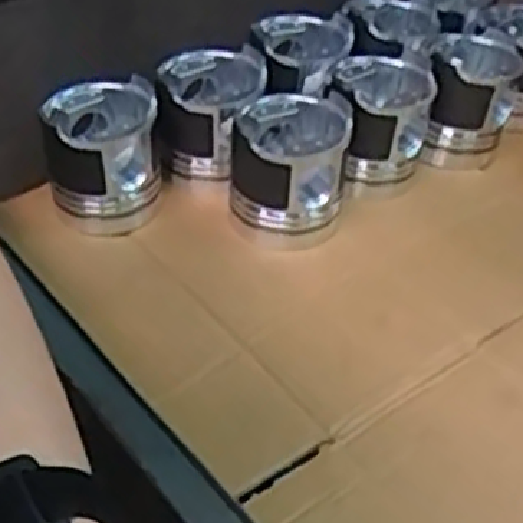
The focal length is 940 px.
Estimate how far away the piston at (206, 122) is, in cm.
86.4
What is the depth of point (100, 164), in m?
0.778
